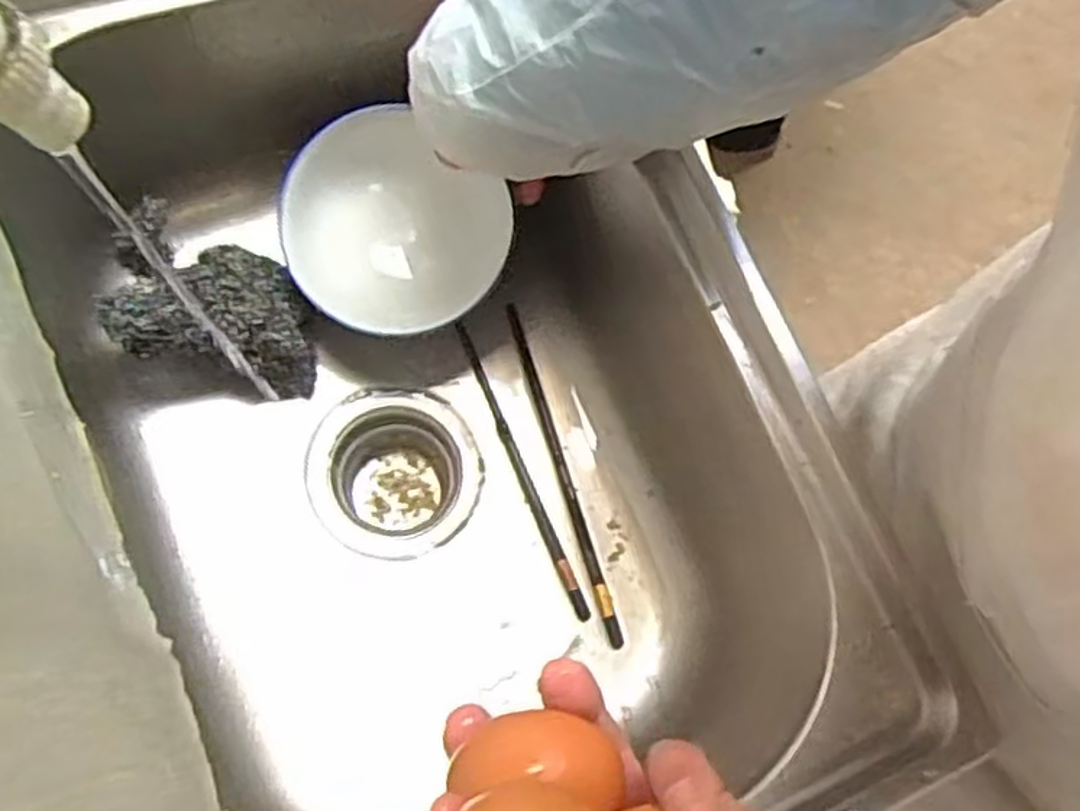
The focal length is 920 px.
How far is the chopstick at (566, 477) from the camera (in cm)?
61.0
